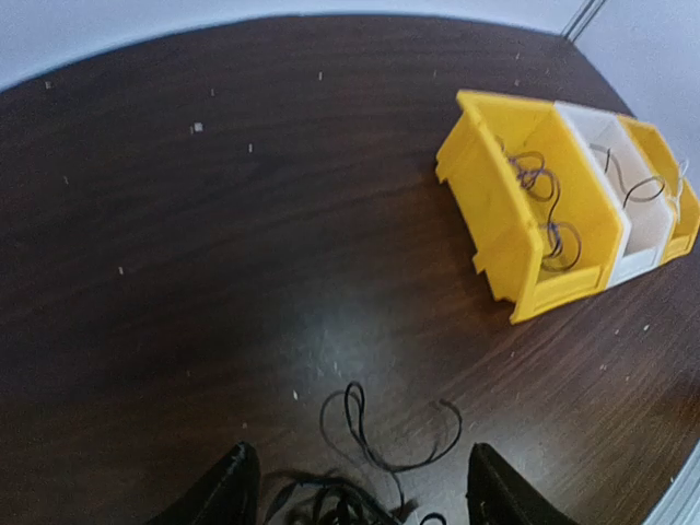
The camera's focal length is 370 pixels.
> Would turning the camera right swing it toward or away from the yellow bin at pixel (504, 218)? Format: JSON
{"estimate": "toward"}
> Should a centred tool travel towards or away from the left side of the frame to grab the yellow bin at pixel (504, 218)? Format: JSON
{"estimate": "away from"}
